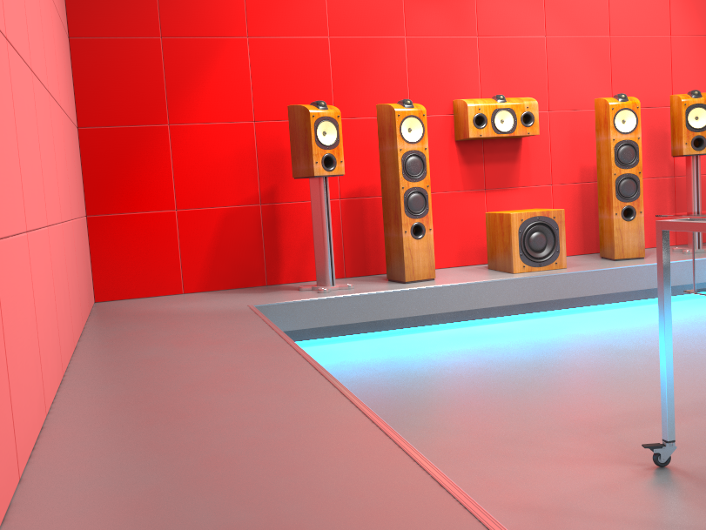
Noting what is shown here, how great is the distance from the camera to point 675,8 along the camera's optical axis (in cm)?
540

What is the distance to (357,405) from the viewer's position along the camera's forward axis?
2002 mm

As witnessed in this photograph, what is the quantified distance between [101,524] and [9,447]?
0.99 feet

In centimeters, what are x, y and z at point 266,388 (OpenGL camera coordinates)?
(-25, -36, -225)

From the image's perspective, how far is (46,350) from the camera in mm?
2233

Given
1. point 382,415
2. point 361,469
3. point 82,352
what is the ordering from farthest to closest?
point 82,352
point 382,415
point 361,469

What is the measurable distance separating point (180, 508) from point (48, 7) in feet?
8.51

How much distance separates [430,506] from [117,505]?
586mm

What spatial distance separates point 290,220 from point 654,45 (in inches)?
113

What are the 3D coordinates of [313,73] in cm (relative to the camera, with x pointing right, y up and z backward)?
(-24, 118, -475)

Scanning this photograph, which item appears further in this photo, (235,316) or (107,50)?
(107,50)

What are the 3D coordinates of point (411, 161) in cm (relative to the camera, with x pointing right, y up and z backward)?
(33, 59, -437)

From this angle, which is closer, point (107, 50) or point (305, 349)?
point (305, 349)

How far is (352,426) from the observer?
1840mm

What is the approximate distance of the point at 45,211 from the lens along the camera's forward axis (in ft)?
8.28

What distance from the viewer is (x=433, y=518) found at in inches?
51.2

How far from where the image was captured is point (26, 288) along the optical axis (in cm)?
196

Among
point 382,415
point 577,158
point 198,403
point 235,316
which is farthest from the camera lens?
point 577,158

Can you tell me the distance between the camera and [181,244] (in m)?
4.62

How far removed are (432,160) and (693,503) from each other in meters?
3.40

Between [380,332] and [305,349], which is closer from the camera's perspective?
[305,349]

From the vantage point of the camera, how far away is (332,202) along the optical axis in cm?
484

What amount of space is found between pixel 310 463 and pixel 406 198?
2.90 meters
